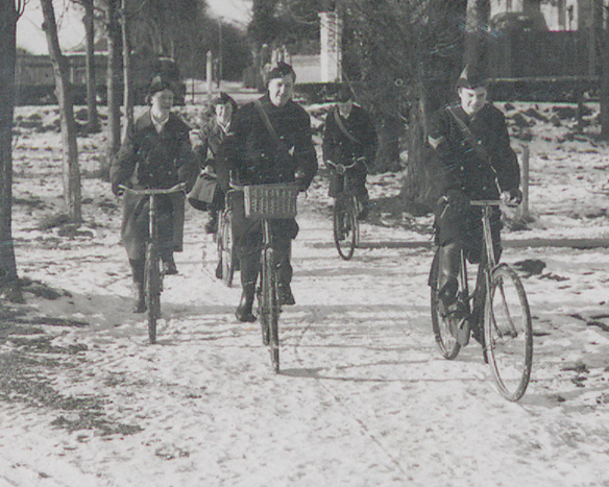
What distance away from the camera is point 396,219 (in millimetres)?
15486

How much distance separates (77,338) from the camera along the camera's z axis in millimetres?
7710

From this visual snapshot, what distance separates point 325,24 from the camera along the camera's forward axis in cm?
2548

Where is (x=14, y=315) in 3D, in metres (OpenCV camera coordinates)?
(-2.46, 0.61, 8.30)

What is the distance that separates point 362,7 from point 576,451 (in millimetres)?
12631

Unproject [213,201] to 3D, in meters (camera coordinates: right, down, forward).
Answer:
(-0.80, -0.36, 8.59)

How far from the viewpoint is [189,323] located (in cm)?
814

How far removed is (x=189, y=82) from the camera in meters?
70.6

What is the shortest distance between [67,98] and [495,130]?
9.58 metres

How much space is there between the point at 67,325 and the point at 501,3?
160ft

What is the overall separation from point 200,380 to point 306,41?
43.4 meters

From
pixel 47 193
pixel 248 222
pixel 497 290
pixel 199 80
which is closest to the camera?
pixel 497 290

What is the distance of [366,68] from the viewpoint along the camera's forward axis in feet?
71.2

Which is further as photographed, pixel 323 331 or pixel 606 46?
pixel 606 46

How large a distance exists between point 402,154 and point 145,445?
19819 millimetres

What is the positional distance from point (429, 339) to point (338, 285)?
7.68 ft

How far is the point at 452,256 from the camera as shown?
6.46m

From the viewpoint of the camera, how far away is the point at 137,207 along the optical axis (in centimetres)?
786

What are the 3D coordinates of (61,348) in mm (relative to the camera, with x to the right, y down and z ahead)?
(-1827, 791, 7370)

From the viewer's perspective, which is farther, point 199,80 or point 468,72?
point 199,80

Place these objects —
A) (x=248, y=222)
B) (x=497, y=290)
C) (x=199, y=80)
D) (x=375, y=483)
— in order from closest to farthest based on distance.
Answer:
(x=375, y=483)
(x=497, y=290)
(x=248, y=222)
(x=199, y=80)

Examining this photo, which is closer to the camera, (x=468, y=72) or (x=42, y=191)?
(x=468, y=72)

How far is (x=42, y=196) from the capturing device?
18.6 metres
